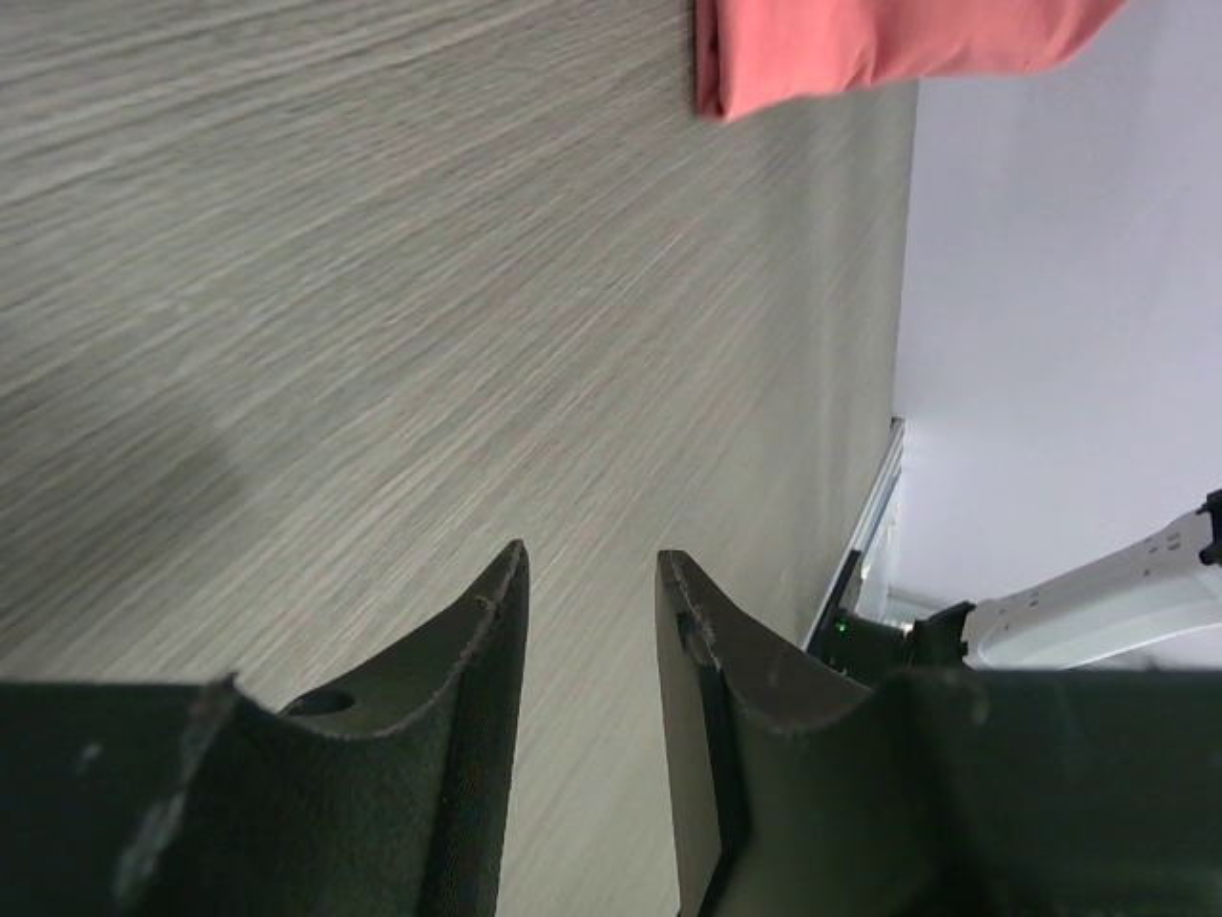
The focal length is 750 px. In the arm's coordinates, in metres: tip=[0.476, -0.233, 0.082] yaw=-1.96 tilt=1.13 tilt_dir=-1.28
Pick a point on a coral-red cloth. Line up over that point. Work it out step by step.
Coral-red cloth: at (766, 52)
Going straight down, the gripper lands at: (373, 501)
Error right in the image: about 0.191 m
Error up in the image: about 0.133 m
Image right, in the arm's axes = (cos(yaw), sin(yaw)) = (cos(-1.96), sin(-1.96)) = (-0.379, -0.925)
Image up, in the arm's axes = (-sin(yaw), cos(yaw)) = (0.925, -0.379)
Move = error right * image right + error up * image up = 0.191 * (-0.379, -0.925) + 0.133 * (0.925, -0.379) = (0.051, -0.227) m
New position = tip + move = (0.476, -0.233) + (0.051, -0.227) = (0.527, -0.460) m
Distance to move = sqrt(0.051^2 + (-0.227)^2) = 0.233 m
Lined up before the move (within 0.02 m)? 0.233 >= 0.02, so no
